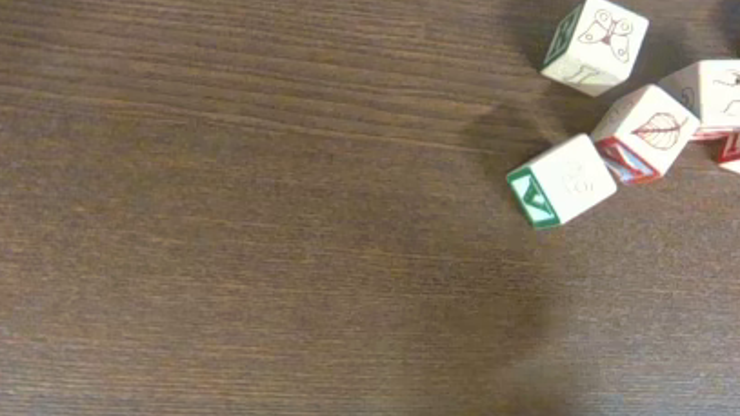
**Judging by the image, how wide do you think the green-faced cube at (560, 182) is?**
Something like 0.039 m.

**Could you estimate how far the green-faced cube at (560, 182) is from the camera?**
Estimated at 0.256 m.

